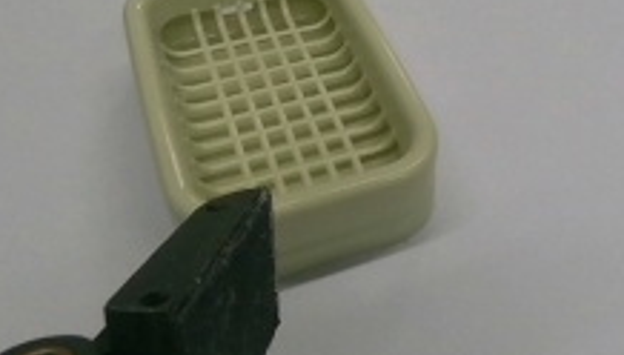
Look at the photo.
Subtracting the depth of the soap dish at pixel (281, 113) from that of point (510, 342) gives -0.042 metres.
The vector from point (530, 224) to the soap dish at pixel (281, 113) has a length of 0.096 metres.
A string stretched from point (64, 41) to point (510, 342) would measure 0.217 metres.
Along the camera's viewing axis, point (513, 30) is 0.273 metres out.
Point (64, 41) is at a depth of 0.279 metres.
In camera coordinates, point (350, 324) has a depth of 0.190 metres.
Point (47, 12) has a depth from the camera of 0.292 metres.
